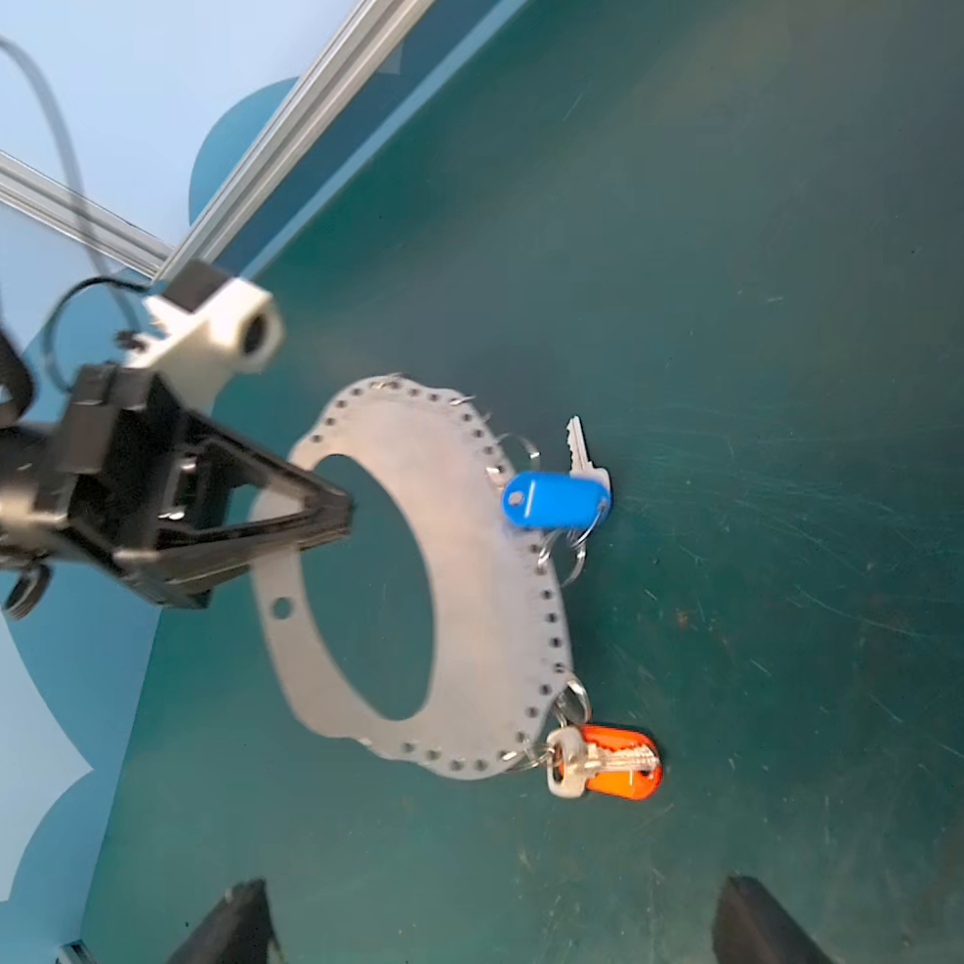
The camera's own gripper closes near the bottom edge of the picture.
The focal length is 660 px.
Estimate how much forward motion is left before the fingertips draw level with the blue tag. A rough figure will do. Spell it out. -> eighteen centimetres
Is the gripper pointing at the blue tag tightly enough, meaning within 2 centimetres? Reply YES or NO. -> NO
